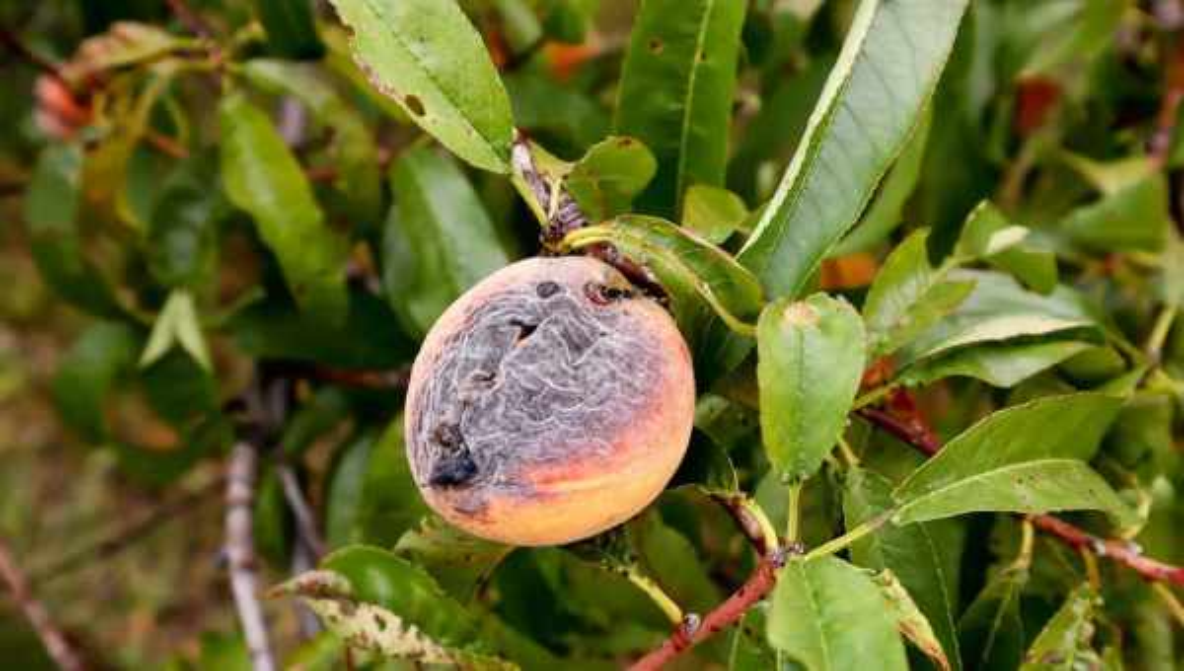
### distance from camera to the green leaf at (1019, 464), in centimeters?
Looks like 44.6cm.

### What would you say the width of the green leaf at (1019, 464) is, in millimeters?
Best guess: 24mm.

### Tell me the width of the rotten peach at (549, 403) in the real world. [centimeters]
Best guess: 6.4cm.

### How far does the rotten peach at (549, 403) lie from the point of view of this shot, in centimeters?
About 41.1cm from the camera.

